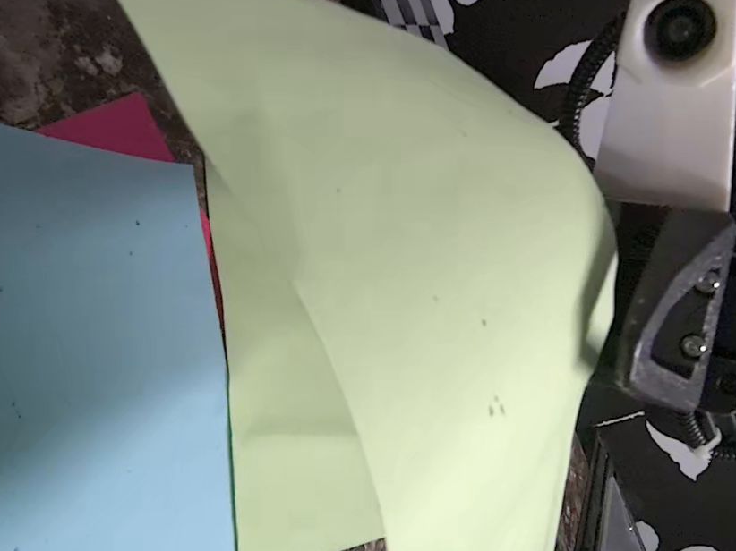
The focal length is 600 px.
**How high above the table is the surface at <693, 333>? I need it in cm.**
21.3 cm

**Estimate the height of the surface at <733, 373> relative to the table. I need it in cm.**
21.9 cm

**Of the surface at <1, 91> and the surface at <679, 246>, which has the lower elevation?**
the surface at <1, 91>

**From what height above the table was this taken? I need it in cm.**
23.4 cm

